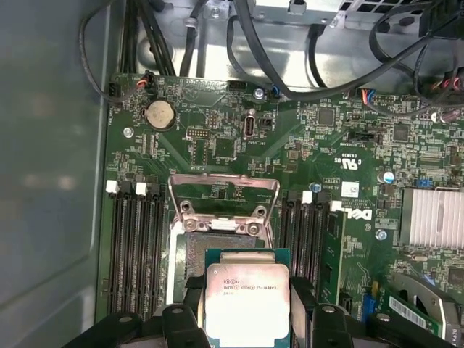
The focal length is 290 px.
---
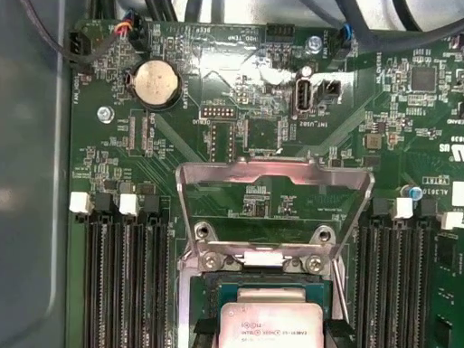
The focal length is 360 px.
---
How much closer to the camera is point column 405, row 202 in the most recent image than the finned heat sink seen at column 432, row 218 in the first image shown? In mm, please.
65 millimetres
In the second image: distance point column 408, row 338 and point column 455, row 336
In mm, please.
27 millimetres
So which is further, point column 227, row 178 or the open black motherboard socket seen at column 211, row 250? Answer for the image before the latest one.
point column 227, row 178
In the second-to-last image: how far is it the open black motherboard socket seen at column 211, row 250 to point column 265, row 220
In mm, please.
78 millimetres
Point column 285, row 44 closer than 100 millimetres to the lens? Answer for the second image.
no
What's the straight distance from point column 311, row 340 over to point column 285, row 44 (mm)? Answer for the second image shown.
132 millimetres
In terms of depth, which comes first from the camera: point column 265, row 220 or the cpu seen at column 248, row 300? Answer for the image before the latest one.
the cpu seen at column 248, row 300
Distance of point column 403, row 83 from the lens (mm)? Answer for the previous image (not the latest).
231 millimetres
